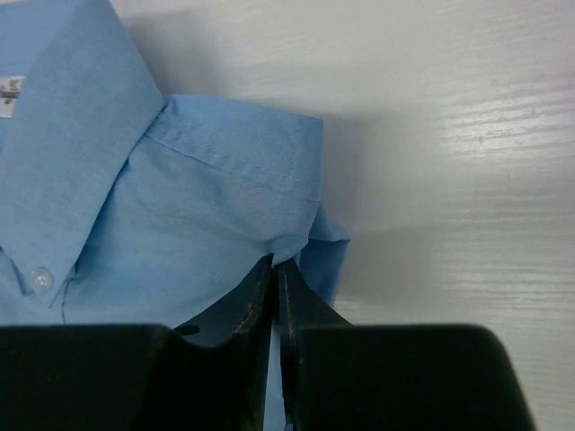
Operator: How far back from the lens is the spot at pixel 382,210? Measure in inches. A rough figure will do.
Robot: 6
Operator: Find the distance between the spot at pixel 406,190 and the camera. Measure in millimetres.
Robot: 150
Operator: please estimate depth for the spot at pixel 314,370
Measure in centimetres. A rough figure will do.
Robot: 3
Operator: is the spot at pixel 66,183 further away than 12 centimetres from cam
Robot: Yes.
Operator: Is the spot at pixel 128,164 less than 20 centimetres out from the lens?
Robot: Yes.
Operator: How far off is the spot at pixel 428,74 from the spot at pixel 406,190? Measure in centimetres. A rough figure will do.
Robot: 5
